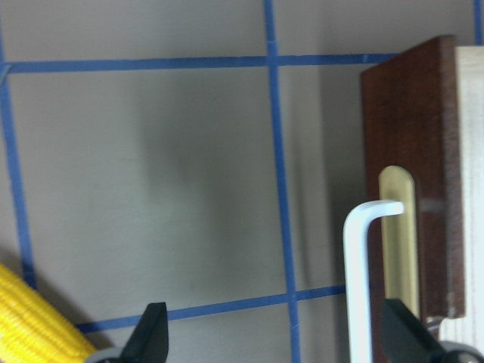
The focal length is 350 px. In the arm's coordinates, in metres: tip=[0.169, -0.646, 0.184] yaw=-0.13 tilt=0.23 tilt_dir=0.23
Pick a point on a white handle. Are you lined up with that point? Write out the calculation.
White handle: pixel (367, 212)
Spot straight below the gripper: (217, 235)
Error right in the image ≈ 0.070 m
Error up in the image ≈ 0.037 m
Image right, in the arm's axes = (cos(yaw), sin(yaw)) = (cos(-0.13), sin(-0.13)) = (0.992, -0.130)
Image up, in the arm's axes = (-sin(yaw), cos(yaw)) = (0.130, 0.992)
Move = error right × image right + error up × image up = 0.070 × (0.992, -0.130) + 0.037 × (0.130, 0.992) = (0.074, 0.028) m
Goal = tip + move = (0.169, -0.646) + (0.074, 0.028) = (0.243, -0.618) m
Distance to move = √(0.074² + 0.028²) = 0.079 m
Lined up (within 0.02 m)? 0.079 ≥ 0.02, so no
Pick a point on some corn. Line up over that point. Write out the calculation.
Corn: pixel (35, 334)
Spot straight below the gripper: (217, 235)
Error right in the image ≈ -0.156 m
Error up in the image ≈ -0.068 m
Image right, in the arm's axes = (cos(yaw), sin(yaw)) = (cos(-0.13), sin(-0.13)) = (0.992, -0.130)
Image up, in the arm's axes = (-sin(yaw), cos(yaw)) = (0.130, 0.992)
Move = error right × image right + error up × image up = -0.156 × (0.992, -0.130) + (-0.068) × (0.130, 0.992) = (-0.164, -0.047) m
Goal = tip + move = (0.169, -0.646) + (-0.164, -0.047) = (0.005, -0.693) m
Distance to move = √((-0.164)² + (-0.047)²) = 0.171 m
Lined up already (within 0.02 m)? 0.171 ≥ 0.02, so no
